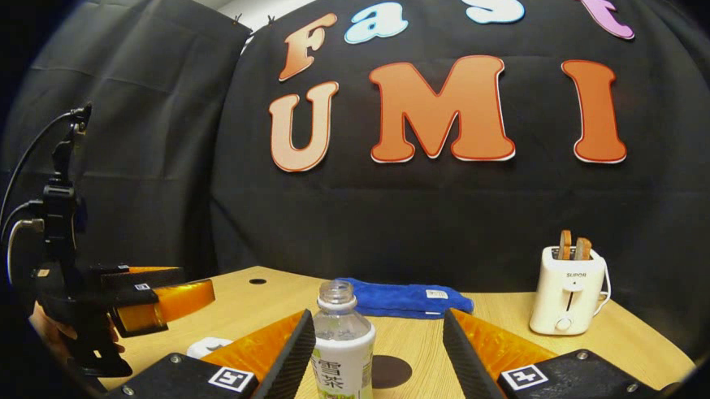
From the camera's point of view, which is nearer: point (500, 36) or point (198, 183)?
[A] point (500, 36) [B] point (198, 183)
[A]
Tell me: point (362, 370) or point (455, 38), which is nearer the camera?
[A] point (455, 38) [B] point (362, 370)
[B]
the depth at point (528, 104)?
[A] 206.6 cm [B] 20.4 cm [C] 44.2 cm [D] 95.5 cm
[C]
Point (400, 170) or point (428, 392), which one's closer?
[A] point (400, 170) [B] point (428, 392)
[B]
